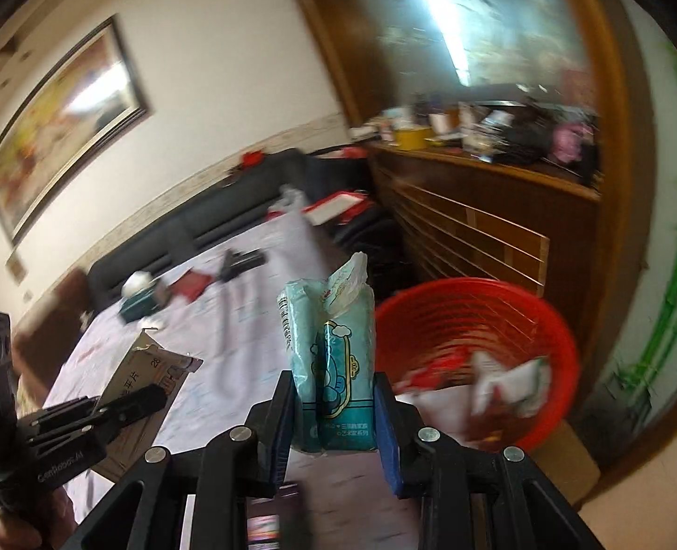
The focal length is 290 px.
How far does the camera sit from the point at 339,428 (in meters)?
0.100

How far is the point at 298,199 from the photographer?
1.441 meters

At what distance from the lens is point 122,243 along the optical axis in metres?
1.642

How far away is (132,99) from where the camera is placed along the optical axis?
1.256 meters

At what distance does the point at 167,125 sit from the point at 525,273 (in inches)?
79.24

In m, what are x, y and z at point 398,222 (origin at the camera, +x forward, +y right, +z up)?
(1.165, 0.248, 0.219)

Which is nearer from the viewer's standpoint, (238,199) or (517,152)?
(517,152)

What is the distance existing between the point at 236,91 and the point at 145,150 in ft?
2.326

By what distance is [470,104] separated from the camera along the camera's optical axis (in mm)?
611

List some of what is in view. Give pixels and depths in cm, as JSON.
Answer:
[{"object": "round red plastic basket", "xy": [556, 337], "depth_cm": 19.6}]

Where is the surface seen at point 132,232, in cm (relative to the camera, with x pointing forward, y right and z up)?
(168.0, -148.3, 34.9)

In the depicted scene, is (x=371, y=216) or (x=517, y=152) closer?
(x=517, y=152)

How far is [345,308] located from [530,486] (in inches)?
3.83

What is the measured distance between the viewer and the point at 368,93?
3.849 ft

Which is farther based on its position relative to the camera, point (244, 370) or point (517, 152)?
point (517, 152)

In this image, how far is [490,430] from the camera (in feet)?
0.671

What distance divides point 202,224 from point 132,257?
1.872 feet

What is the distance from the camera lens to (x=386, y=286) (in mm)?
1098
